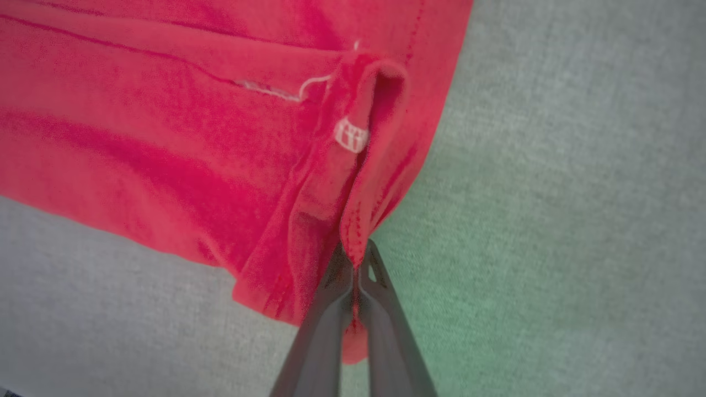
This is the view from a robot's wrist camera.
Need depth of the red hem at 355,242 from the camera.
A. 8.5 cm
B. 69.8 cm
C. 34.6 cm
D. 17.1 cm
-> A
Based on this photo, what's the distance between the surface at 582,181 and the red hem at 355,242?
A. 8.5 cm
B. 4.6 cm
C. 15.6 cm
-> A
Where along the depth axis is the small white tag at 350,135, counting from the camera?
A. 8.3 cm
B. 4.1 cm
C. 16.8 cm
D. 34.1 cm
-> A
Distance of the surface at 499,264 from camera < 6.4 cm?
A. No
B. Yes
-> A
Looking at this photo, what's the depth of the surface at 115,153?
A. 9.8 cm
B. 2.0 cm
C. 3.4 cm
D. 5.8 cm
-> A
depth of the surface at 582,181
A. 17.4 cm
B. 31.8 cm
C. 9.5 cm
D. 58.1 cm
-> C
